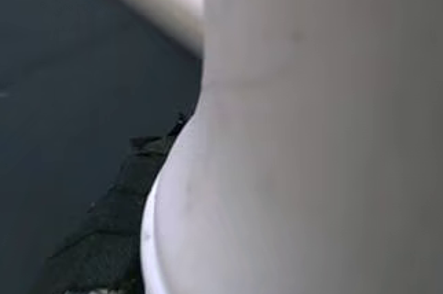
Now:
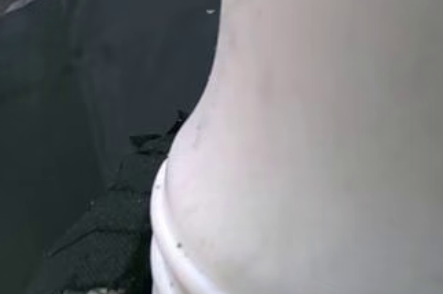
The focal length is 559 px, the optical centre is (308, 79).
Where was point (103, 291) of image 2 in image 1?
on the gripper
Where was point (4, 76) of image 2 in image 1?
out of view
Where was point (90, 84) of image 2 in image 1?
out of view
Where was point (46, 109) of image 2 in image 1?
out of view
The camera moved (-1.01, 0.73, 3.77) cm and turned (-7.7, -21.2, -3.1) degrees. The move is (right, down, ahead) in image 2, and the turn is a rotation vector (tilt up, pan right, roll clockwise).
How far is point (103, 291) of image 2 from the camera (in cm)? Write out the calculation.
In image 1: it moves with the camera, so can't triangulate
Estimated depth ≈ 5.9 cm
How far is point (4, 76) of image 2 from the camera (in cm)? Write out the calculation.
In image 1: out of view, so can't triangulate
Estimated depth ≈ 35.5 cm
